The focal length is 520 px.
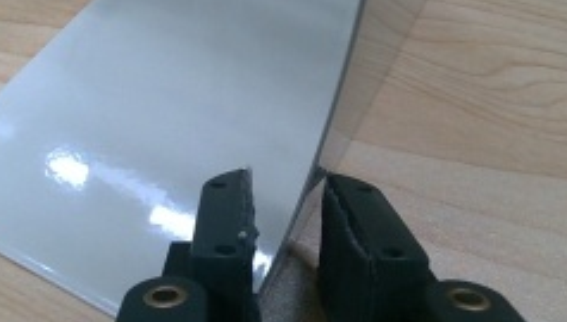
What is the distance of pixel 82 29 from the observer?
14.7 cm

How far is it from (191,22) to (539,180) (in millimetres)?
103

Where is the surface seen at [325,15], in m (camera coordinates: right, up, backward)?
(0.012, 0.043, -0.160)

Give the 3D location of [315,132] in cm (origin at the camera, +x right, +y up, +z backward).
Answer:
(0.8, 0.7, -13.4)

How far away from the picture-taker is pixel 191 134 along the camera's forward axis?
0.129 meters

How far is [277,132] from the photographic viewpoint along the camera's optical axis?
13.3 cm

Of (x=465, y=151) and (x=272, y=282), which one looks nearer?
(x=272, y=282)

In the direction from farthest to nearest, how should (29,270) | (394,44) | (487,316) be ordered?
(394,44), (29,270), (487,316)

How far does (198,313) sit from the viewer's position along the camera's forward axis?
2.56 inches

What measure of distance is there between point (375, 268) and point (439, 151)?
0.070 metres

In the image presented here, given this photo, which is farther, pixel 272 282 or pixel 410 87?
pixel 410 87

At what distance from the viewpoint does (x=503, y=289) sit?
11.4cm

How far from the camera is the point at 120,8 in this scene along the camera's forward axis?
6.04 inches

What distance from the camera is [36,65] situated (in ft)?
0.453

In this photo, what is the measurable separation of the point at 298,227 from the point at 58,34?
90 mm

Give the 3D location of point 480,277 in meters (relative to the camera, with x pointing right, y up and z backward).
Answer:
(0.043, -0.026, -0.115)

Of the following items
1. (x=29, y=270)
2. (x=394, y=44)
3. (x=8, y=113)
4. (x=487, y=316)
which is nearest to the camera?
(x=487, y=316)

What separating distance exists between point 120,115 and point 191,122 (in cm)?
1.8

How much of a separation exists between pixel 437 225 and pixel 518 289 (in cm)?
2.2

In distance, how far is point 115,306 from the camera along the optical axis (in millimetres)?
103

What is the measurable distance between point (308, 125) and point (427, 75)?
40 mm

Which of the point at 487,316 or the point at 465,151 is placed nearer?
the point at 487,316

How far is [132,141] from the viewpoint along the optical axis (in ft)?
0.414
